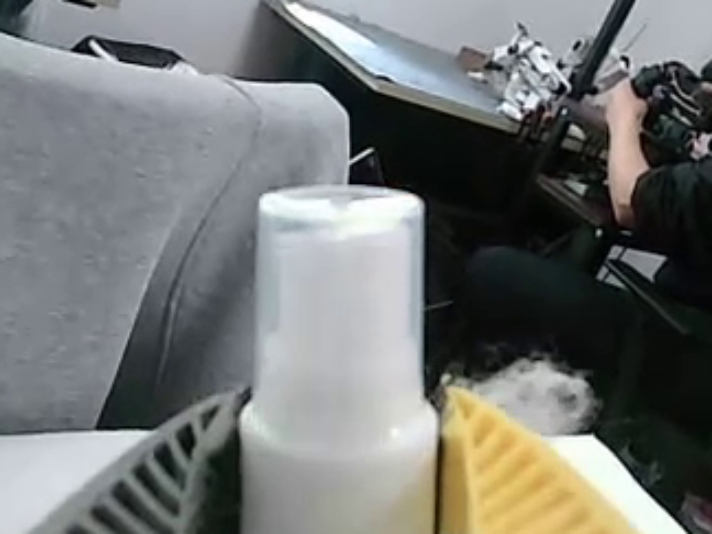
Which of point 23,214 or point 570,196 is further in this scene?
point 570,196

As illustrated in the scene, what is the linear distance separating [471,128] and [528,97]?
0.25 metres

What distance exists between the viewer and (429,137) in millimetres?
2493

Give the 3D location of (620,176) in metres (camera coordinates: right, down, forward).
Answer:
(0.590, -0.201, 2.197)

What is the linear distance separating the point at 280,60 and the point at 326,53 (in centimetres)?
23.7

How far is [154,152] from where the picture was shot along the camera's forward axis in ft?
1.78

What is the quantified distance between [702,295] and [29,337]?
5.706 feet

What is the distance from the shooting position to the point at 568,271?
2184 millimetres

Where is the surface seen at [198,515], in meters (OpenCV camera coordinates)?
(-0.016, 0.025, 0.101)

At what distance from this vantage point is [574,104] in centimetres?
254.0

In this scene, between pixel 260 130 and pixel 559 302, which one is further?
pixel 559 302

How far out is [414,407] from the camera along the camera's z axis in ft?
0.37

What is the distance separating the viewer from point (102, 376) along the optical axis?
58.6cm

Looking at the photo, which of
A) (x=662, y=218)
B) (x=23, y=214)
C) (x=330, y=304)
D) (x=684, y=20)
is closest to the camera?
(x=330, y=304)

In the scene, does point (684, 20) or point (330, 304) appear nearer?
point (330, 304)

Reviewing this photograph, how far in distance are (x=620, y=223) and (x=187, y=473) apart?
2166 mm

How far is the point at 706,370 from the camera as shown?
2020 millimetres

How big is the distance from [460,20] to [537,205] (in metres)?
0.69

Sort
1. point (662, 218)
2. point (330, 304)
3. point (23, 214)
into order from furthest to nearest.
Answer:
1. point (662, 218)
2. point (23, 214)
3. point (330, 304)

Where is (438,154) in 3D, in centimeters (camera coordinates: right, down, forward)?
(21.3, -28.9, 253.9)

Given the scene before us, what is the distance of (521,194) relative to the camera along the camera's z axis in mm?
2624

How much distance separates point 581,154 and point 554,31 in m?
0.69

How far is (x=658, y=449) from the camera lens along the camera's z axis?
2.11 meters
